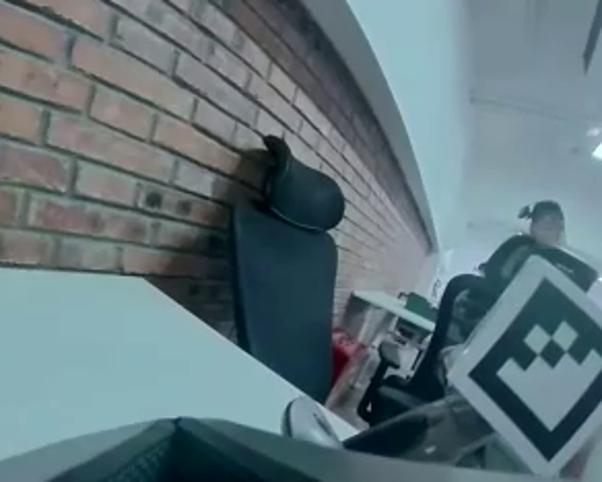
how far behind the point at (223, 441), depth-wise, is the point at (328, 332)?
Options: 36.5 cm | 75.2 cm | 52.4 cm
75.2 cm

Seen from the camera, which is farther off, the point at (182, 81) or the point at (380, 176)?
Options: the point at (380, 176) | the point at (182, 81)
the point at (380, 176)

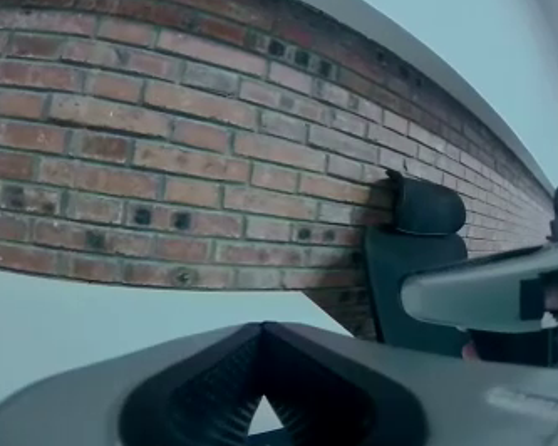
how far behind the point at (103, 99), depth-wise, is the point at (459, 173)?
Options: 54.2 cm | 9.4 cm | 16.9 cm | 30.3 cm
54.2 cm

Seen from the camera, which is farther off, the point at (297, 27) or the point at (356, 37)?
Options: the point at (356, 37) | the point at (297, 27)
the point at (356, 37)

